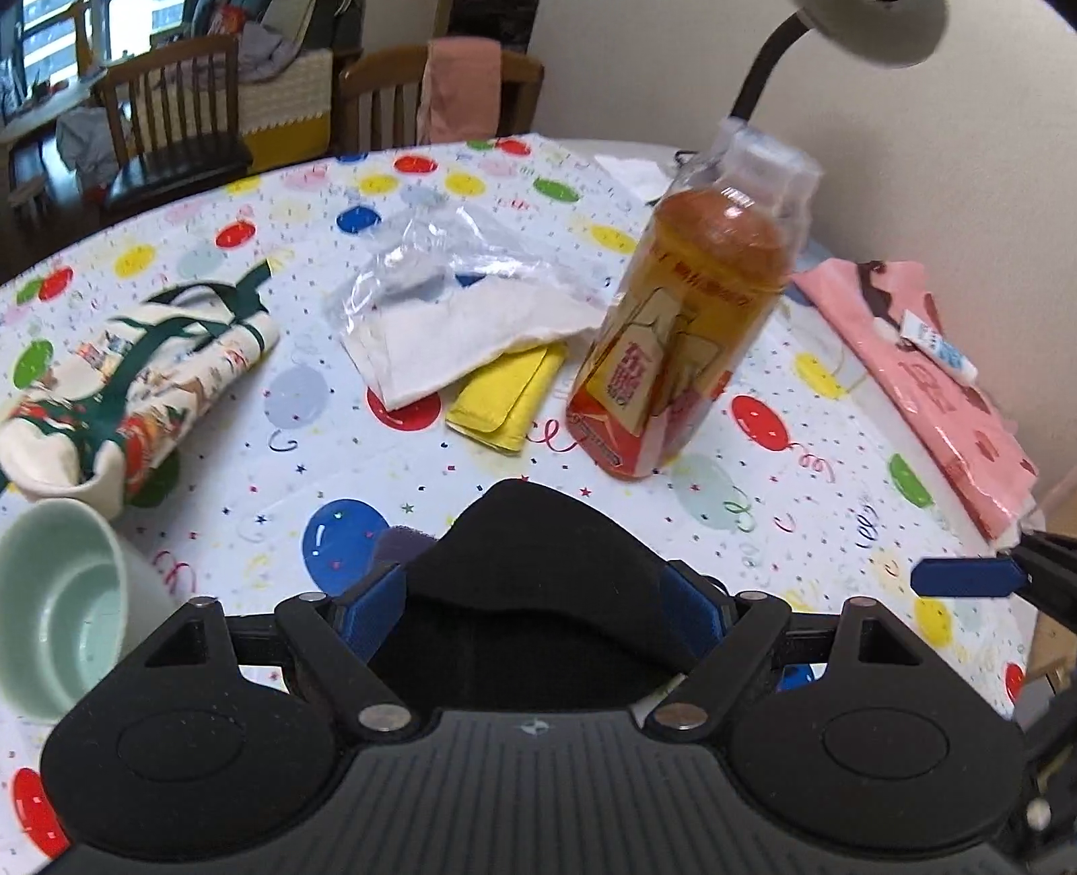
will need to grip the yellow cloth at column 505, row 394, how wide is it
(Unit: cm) The real-world width of the yellow cloth at column 505, row 394 is close to 3.9 cm.
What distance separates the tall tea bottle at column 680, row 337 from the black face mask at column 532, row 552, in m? The distance of the tall tea bottle at column 680, row 337 from the black face mask at column 532, row 552 is about 0.105 m.
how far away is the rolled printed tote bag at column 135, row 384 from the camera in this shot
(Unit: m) From where the picture was taken, the rolled printed tote bag at column 135, row 384 is about 0.211 m away.
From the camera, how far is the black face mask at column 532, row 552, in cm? Along the camera's viewing axis, the black face mask at column 532, row 552 is 16.1 cm out.
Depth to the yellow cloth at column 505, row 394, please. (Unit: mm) From the lens, the yellow cloth at column 505, row 394 is about 261 mm away.
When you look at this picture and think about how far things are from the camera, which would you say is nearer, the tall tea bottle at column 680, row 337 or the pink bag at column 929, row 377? Looking at the tall tea bottle at column 680, row 337 and the pink bag at column 929, row 377, what sits nearer the lens is the tall tea bottle.
